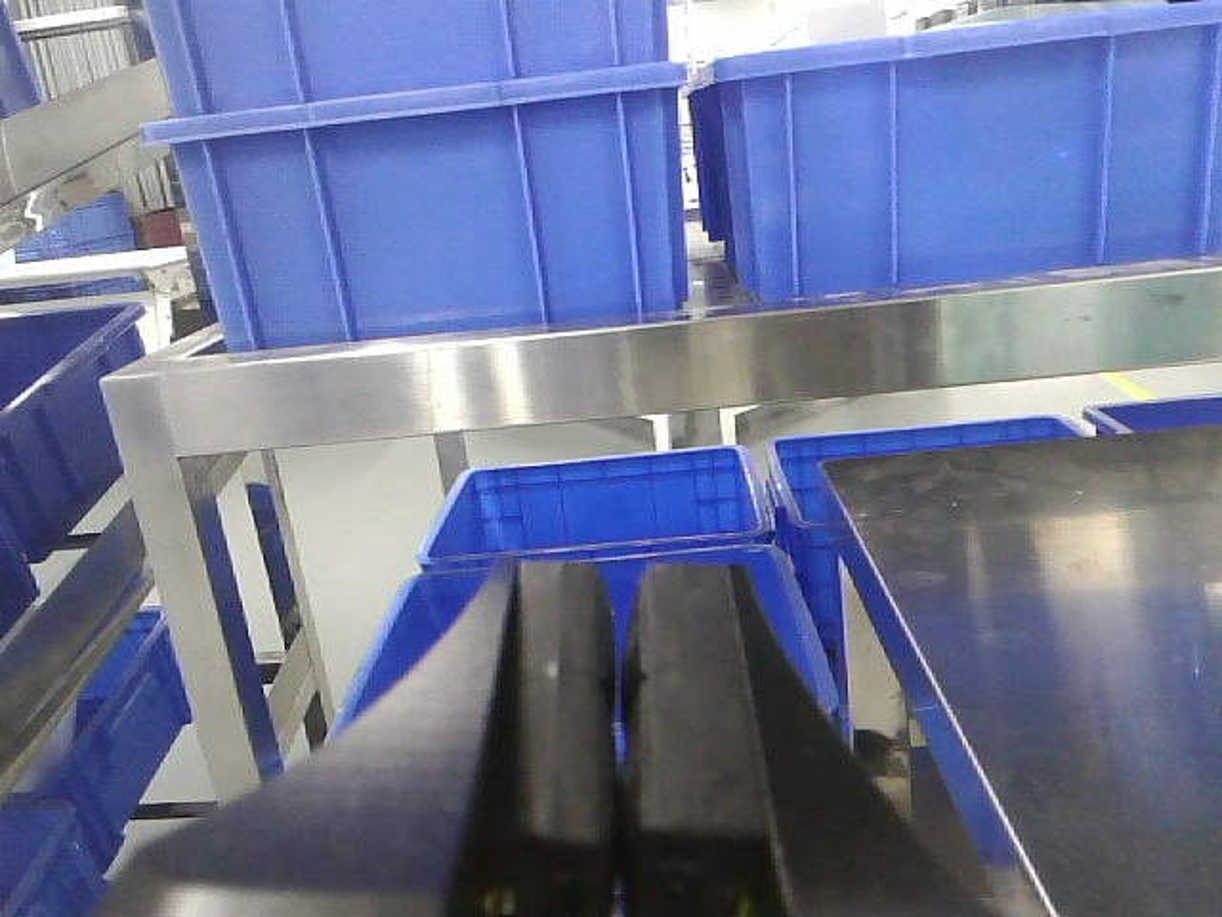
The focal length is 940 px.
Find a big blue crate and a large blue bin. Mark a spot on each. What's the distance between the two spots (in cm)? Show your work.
Big blue crate: pixel (690, 497), depth ≈ 145.6 cm
Large blue bin: pixel (482, 205), depth ≈ 62.5 cm
Difference across the image ≈ 35.1 cm
Depth difference = 145.6 - 62.5 = 83.1 cm
Straight-line distance = √(difference across the image² + depth difference²) = √(35.1² + 83.1²) = 90.2 cm
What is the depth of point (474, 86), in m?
0.583
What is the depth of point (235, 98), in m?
0.605
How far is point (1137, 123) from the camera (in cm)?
61.2
